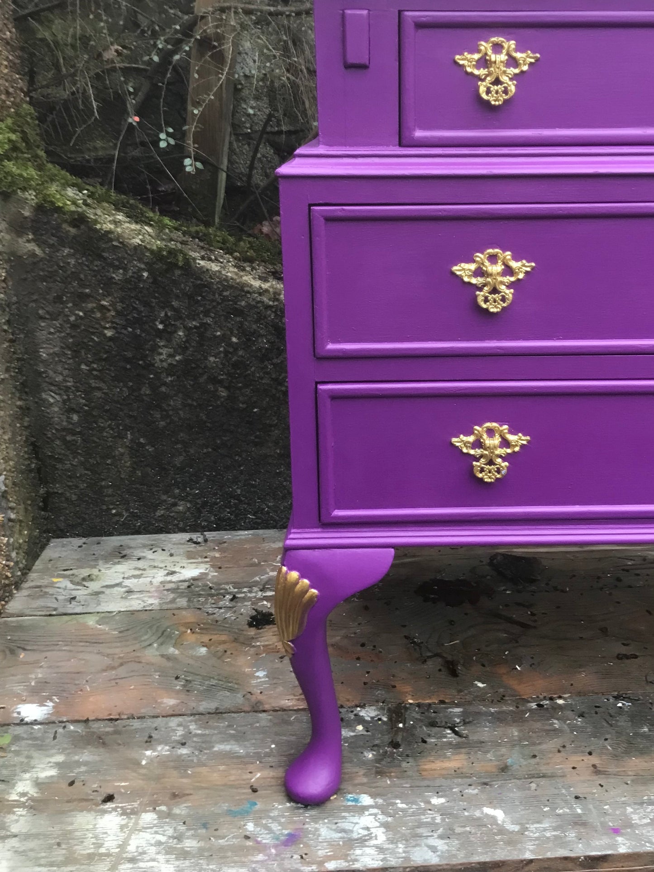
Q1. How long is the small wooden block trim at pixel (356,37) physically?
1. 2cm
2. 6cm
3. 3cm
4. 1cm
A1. 2

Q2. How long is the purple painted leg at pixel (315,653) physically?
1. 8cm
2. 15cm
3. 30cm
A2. 3

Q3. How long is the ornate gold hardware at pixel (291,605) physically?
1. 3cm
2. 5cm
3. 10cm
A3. 3

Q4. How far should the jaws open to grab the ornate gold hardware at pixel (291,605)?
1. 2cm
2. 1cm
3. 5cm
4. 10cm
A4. 3

